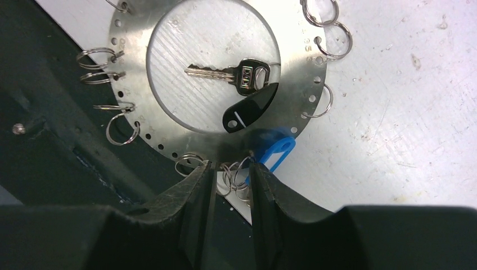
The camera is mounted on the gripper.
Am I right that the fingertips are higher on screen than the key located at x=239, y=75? No
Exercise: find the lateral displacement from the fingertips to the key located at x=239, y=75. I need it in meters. 0.005 to the right
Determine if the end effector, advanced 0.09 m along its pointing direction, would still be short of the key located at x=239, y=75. No
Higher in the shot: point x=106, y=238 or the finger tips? The finger tips
